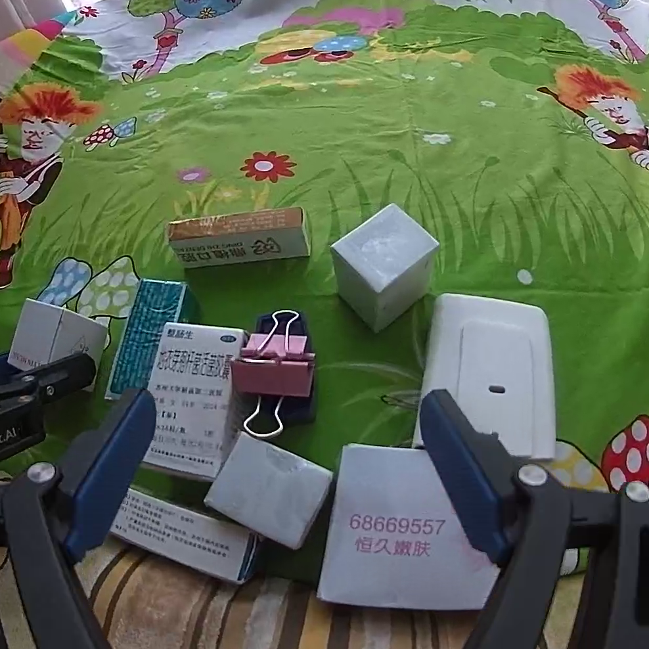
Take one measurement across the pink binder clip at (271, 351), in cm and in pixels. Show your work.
True size ≈ 3.0 cm
Edge pixels: (241, 350), (314, 354)
Size in the image = √((314 − 241)² + (354 − 350)²) = 73 px
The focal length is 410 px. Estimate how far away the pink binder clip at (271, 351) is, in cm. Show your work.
Distance = focal length × true size / size in the image = 410 × 3.0 / 73 = 16.8 cm
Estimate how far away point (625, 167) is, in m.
0.228
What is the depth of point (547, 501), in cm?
6.0
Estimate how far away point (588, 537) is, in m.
0.054
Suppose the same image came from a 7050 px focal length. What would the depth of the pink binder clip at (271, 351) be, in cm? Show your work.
Distance = focal length × true size / size in the image = 7050 × 3.0 / 73 = 289.7 cm
